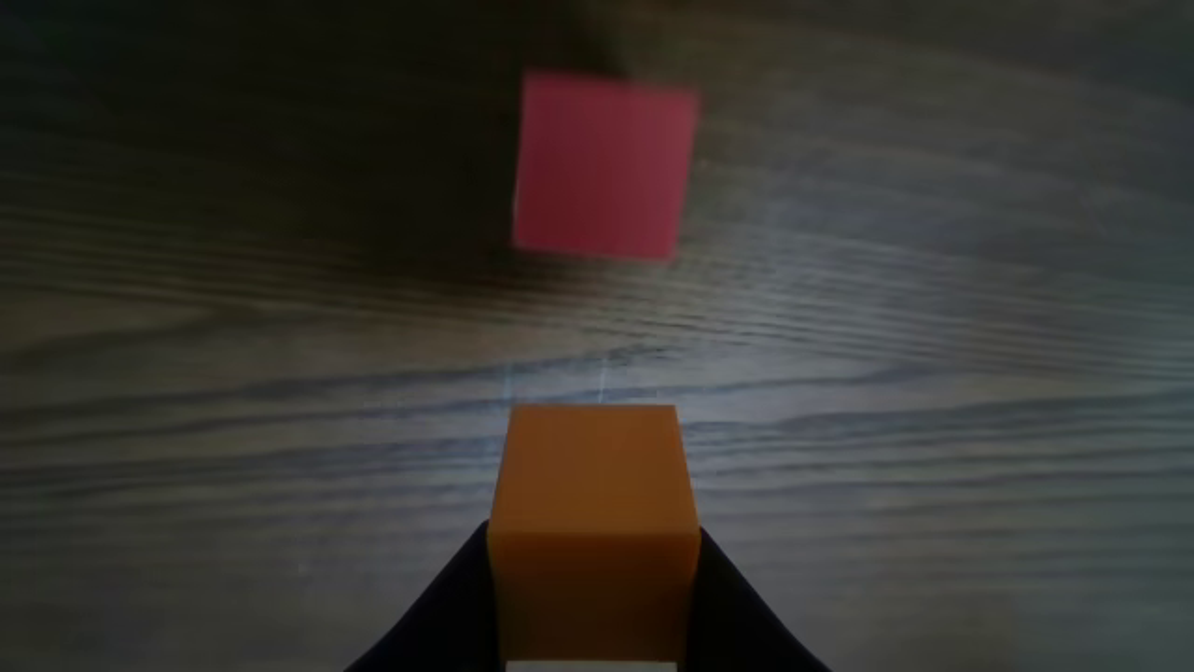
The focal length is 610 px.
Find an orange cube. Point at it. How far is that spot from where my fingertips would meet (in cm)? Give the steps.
Where the fingertips would meet: pixel (585, 561), depth ≈ 9.6 cm
Orange cube: pixel (594, 529), depth ≈ 7.5 cm
Forward = object depth - fingertip depth = 7.5 - 9.6 = -2.1 cm
Right of the fingertips ≈ 0.1 cm
Down from the fingertips ≈ -1.2 cm
Total distance = √(forward² + right² + down²) = √((-2.1)² + 0.1² + (-1.2)²) = 2.4 cm
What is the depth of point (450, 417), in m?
0.163
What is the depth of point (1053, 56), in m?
0.139
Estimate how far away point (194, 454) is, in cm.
16.2
